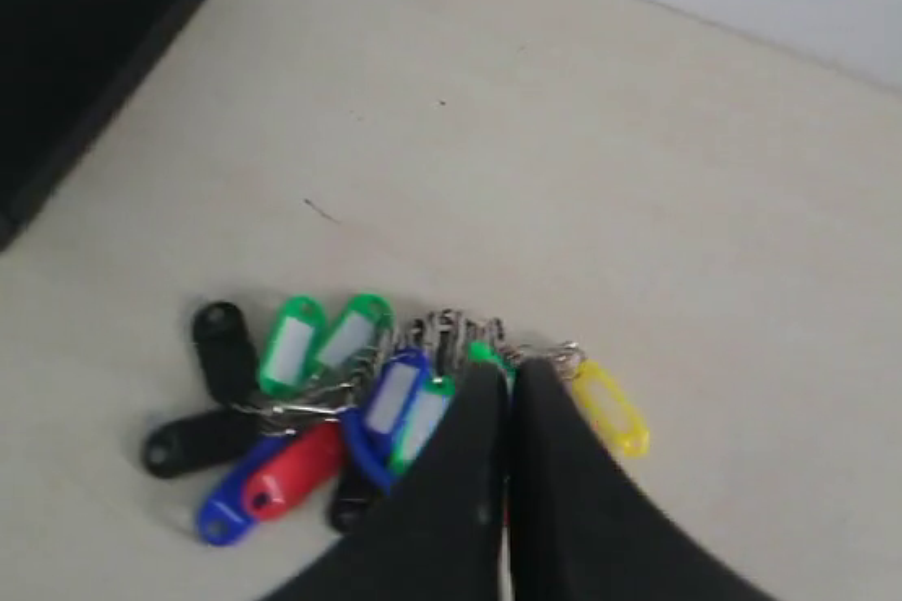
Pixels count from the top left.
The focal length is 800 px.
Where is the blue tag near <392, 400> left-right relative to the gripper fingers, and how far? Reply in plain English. For the blue tag near <392, 400>: 0.050 meters left.
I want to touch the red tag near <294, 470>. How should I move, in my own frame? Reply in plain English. 0.087 meters left, 0.142 meters down and 0.167 meters forward, gripper frame.
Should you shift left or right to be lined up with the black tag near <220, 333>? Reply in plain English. Pretty sure it's left.
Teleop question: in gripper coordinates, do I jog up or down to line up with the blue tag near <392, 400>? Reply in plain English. For pointing at the blue tag near <392, 400>, the required vertical shift in the gripper's own frame is down.
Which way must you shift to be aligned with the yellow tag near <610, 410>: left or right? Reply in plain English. Hmm, right.
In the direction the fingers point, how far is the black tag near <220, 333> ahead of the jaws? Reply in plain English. Looks like 0.209 meters.
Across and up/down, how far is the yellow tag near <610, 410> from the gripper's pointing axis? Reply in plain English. To line the gripper up with the yellow tag near <610, 410> in its own frame, it should move 0.047 meters right and 0.154 meters down.
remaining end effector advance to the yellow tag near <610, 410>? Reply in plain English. About 0.223 meters.
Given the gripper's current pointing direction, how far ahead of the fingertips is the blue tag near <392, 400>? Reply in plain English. The blue tag near <392, 400> is 0.188 meters ahead.
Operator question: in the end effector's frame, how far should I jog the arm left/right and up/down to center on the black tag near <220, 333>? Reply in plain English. In the gripper's own frame, pointing the fingers straight at the black tag near <220, 333> calls for a shift of 0.126 meters left and 0.103 meters down.
